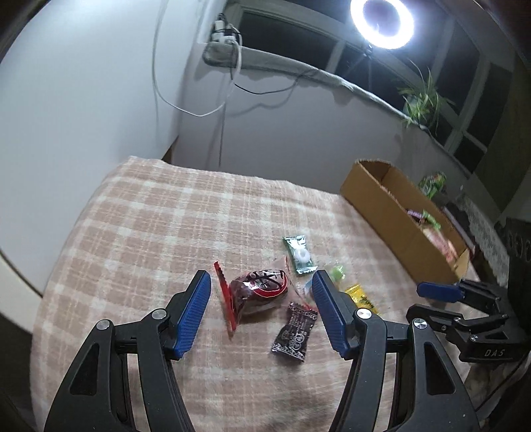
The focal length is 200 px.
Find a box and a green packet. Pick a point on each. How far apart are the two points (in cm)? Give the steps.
Box: at (380, 192), depth ≈ 25.9 cm
Green packet: at (301, 257), depth ≈ 20.4 cm
Gap in the image plane ≈ 15.4 cm
Depth gap = 25.9 − 20.4 = 5.5 cm
Total distance = √(gap in the image plane² + depth gap²) = √(15.4² + 5.5²) = 16.4 cm
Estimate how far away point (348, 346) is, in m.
0.06
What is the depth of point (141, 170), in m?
0.23
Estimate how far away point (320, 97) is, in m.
0.55
